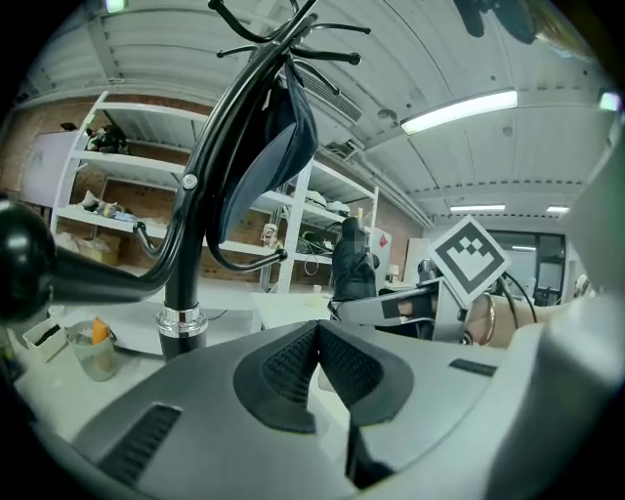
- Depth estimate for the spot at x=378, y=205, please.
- 275 centimetres
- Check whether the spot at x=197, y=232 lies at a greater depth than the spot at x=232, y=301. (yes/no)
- no
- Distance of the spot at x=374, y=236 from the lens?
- 174 centimetres
